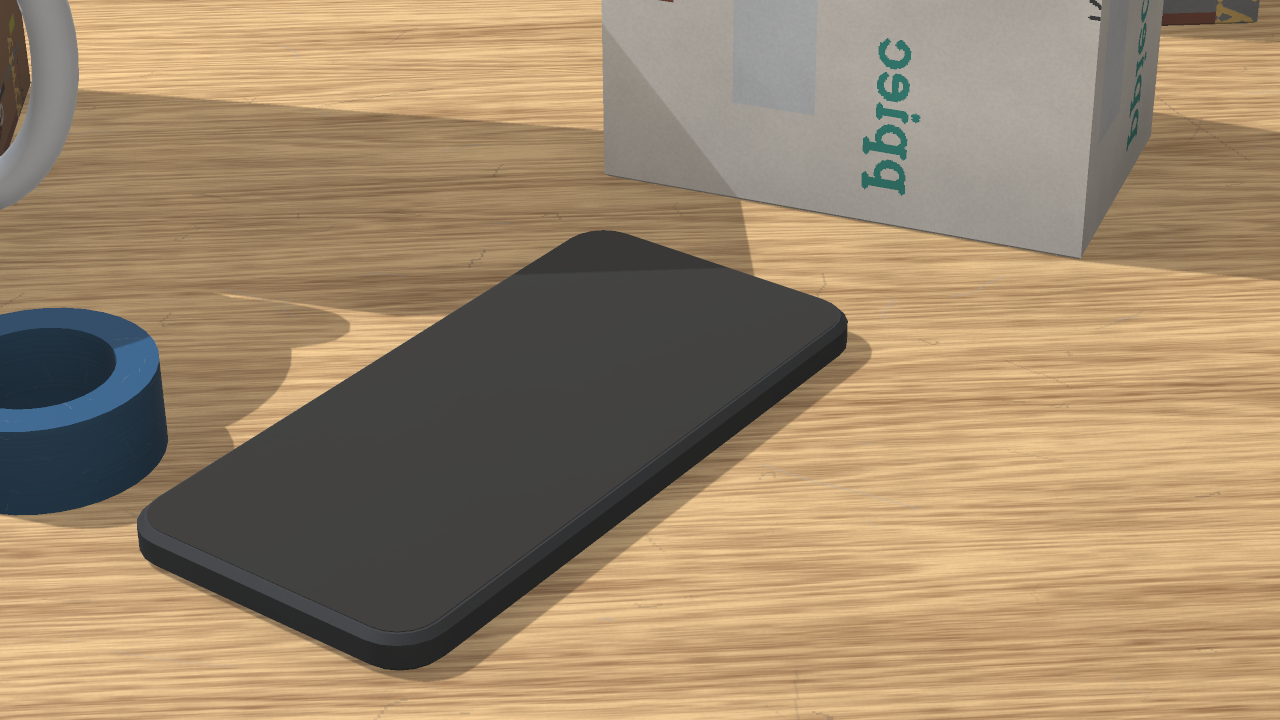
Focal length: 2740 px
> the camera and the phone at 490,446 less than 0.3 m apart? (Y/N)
N
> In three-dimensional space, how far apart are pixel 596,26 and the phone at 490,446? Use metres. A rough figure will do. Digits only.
0.23
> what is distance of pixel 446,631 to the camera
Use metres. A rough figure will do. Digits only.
0.49
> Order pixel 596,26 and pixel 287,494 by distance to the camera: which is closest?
pixel 287,494
